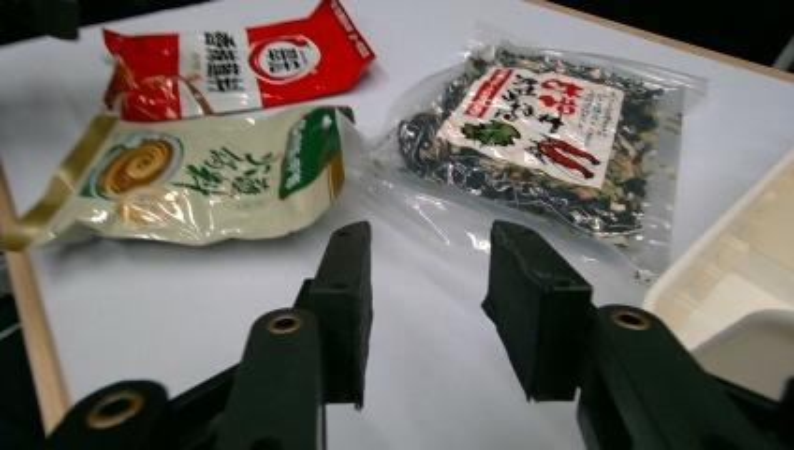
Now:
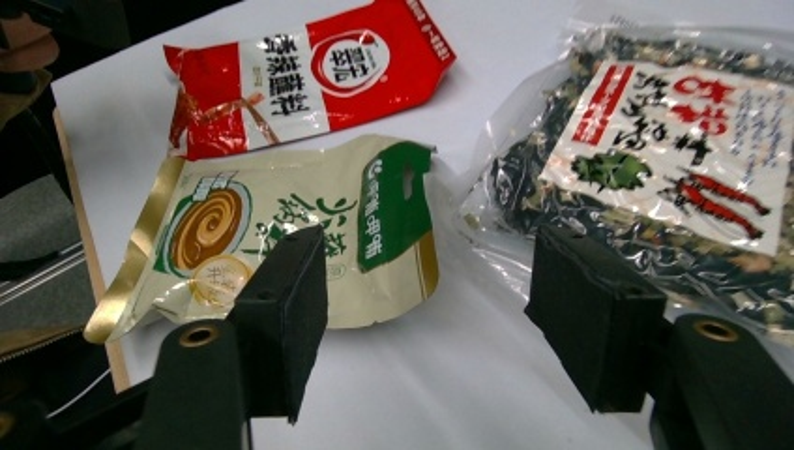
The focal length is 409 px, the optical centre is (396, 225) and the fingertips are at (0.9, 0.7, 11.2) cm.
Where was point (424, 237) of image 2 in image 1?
[334, 159]
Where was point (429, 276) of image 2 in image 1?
[337, 183]
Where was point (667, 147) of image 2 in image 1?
[533, 120]
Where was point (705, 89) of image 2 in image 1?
[562, 87]
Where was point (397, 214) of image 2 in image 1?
[315, 153]
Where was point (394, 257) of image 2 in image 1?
[309, 182]
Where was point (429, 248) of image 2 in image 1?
[338, 166]
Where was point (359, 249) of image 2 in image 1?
[280, 185]
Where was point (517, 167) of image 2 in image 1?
[418, 128]
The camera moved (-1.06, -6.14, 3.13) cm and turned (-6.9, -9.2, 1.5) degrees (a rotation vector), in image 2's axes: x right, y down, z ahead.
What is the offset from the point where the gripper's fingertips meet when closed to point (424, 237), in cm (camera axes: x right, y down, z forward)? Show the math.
Same point in image 1: (334, 159)
Lens distortion: small
Without the rotation = (334, 159) rotated by (6.9, 9.2, -1.5) degrees = (397, 109)
Parallax in y = 109 - 237 = -128 px
Pixels from centre = 109 - 225 = -116 px
Depth = (focal length * move down - pixels from centre * move ahead) / parallax = (409 * (-6.14) - (-116) * 3.13) / (-128) = (-2511.26 - (-363.08)) / (-128) = -2148.18 / (-128) = 16.8 cm
Right of the camera = (x - centre x) * depth / focal length = (424 - 396) * 16.8 / 409 = 1.2 cm
Down from the camera = (y - centre y) * depth / focal length = (237 - 225) * 16.8 / 409 = 0.5 cm
From the fingertips = (right, down, depth) - fingertips = (1.2, 0.5, 16.8) - (0.9, 0.7, 11.2) = (0.3, -0.2, 5.6) cm
Would the fingertips close on that exact spot? no
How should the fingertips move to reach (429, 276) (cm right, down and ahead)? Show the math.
Same point in image 1: (337, 183)
Lens distortion: small
Without the rotation = (337, 183) rotated by (6.9, 9.2, -1.5) degrees = (401, 134)
Parallax in y = 134 - 276 = -142 px
Pixels from centre = 134 - 225 = -91 px
Depth = (focal length * move down - pixels from centre * move ahead) / parallax = (409 * (-6.14) - (-91) * 3.13) / (-142) = (-2511.26 - (-284.83)) / (-142) = -2226.43 / (-142) = 15.7 cm
Right of the camera = (x - centre x) * depth / focal length = (429 - 396) * 15.7 / 409 = 1.3 cm
Down from the camera = (y - centre y) * depth / focal length = (276 - 225) * 15.7 / 409 = 2.0 cm
From the fingertips = (right, down, depth) - fingertips = (1.3, 2.0, 15.7) - (0.9, 0.7, 11.2) = (0.4, 1.3, 4.5) cm
Would the fingertips close on that exact spot? no
